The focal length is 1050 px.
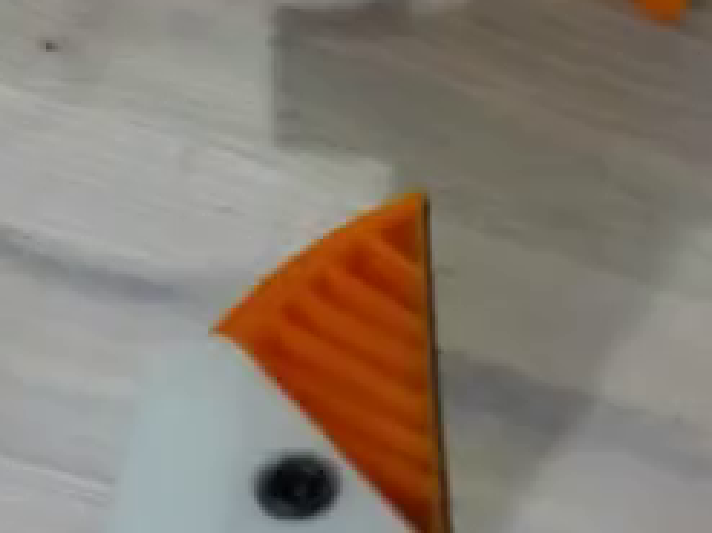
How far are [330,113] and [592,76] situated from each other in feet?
0.279

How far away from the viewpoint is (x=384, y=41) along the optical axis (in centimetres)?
33.2

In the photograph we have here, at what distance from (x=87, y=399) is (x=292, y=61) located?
0.136 meters

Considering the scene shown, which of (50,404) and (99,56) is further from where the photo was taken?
(50,404)

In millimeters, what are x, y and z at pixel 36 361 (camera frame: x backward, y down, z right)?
(-365, 32, -108)

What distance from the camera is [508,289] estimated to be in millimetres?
353

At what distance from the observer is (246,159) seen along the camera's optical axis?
0.343 metres

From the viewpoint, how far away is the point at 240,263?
0.353 meters

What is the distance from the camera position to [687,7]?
1.067 feet

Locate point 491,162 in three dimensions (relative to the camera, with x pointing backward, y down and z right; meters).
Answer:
(-0.341, -0.034, 0.045)

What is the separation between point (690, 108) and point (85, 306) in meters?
0.211

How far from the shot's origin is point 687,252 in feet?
1.139

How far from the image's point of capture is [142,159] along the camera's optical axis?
0.344m

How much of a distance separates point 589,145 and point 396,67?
0.222ft

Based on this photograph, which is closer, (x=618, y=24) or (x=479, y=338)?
(x=618, y=24)

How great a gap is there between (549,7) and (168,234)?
0.144 m

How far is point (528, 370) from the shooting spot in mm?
360

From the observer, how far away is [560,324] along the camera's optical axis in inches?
13.99

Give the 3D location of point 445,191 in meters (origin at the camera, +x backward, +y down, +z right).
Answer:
(-0.344, -0.025, 0.030)

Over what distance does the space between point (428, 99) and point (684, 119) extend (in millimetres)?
84
